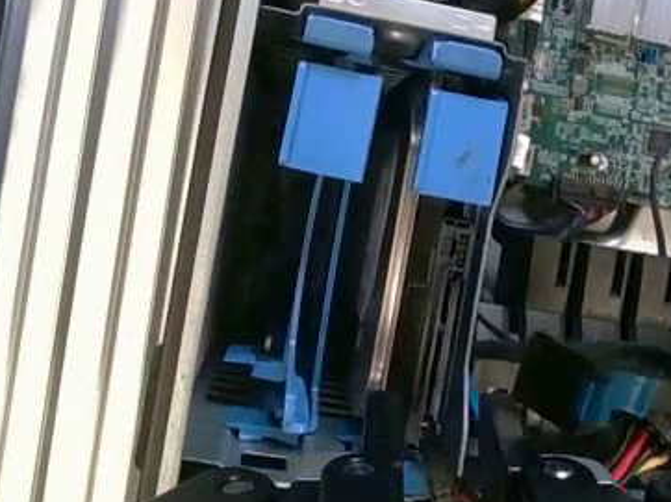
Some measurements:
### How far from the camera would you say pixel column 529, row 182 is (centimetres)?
32.2 cm.

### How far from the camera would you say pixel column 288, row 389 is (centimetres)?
19.3 cm.

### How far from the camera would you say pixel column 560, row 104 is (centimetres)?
31.9 cm.

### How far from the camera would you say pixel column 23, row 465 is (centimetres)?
34.5 cm.

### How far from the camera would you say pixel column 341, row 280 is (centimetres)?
22.4 cm.

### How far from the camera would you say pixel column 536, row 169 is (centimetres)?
32.1 cm.

